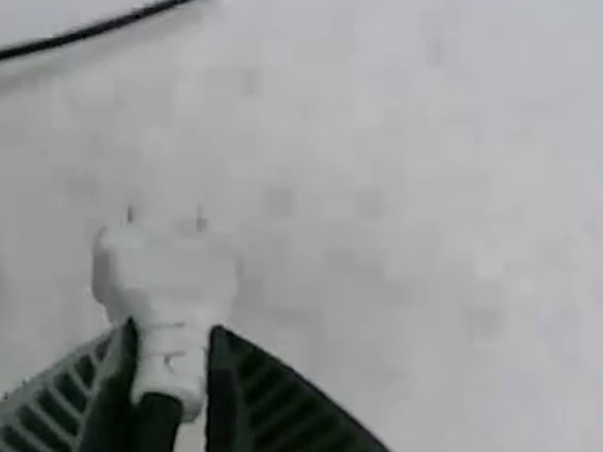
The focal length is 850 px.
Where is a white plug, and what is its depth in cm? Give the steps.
Location: (162, 277)
Edge pixels: (112, 319), (227, 319)
Apparent size = 227 - 112 = 115 px
Actual size ≈ 1.8 cm
Distance = focal length · actual size / apparent size = 850 · 1.8 / 115 = 13.3 cm
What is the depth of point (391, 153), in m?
0.239
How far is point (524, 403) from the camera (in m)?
0.234
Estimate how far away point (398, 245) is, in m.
0.236
